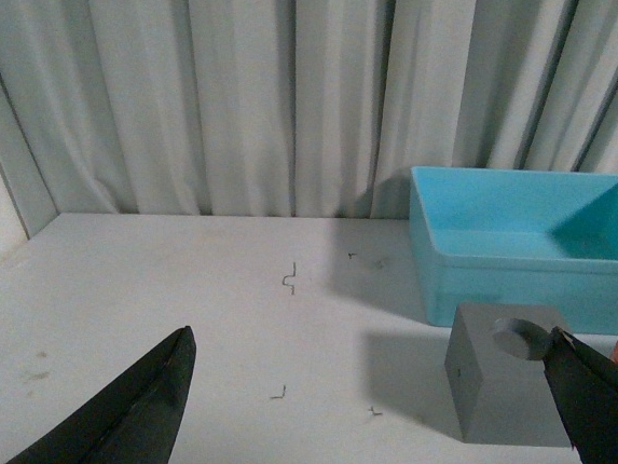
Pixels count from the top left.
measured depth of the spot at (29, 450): 6.5 cm
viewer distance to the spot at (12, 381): 42.0 cm
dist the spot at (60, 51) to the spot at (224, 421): 50.8 cm
